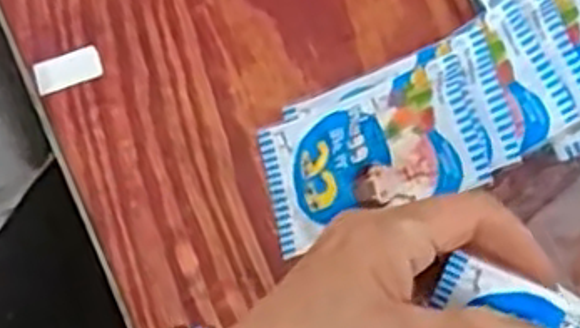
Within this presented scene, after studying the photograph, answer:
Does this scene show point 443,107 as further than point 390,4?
No

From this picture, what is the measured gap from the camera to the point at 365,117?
0.442 m

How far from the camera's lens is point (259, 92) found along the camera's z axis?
0.474 m

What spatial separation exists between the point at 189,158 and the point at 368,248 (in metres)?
0.153

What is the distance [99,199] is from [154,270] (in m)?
0.044

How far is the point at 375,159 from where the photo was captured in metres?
0.429

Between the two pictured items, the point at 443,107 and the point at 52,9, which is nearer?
the point at 443,107

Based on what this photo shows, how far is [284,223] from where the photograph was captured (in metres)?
0.446

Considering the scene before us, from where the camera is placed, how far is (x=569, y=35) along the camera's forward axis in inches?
16.57

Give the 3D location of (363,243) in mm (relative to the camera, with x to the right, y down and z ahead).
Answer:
(26, 28, 334)

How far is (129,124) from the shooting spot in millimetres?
469

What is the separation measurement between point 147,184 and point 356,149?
0.335ft

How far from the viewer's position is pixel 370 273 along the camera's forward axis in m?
0.332

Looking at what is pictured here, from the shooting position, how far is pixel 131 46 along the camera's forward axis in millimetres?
484

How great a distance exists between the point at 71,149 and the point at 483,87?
0.652 feet

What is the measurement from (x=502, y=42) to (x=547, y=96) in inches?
1.25

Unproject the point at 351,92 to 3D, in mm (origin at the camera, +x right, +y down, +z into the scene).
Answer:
(29, -33, 452)

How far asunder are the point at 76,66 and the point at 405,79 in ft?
0.547

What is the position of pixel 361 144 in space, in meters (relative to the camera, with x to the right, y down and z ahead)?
(0.033, -0.009, 0.434)

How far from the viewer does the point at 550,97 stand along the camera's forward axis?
1.365 ft
